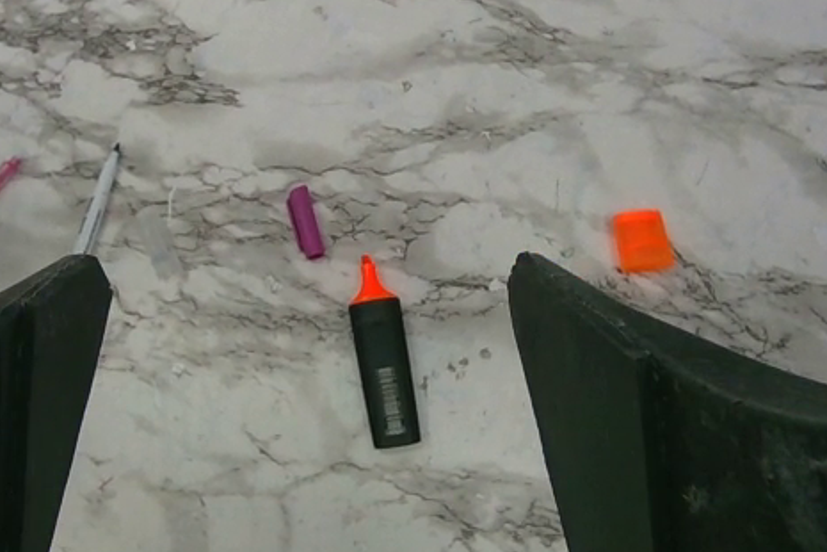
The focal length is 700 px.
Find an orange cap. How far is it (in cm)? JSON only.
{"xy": [641, 239], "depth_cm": 36.9}
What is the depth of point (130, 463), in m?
0.362
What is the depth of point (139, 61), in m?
0.460
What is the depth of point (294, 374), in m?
0.372
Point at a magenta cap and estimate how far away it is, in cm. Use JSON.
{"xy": [306, 221], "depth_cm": 39.4}
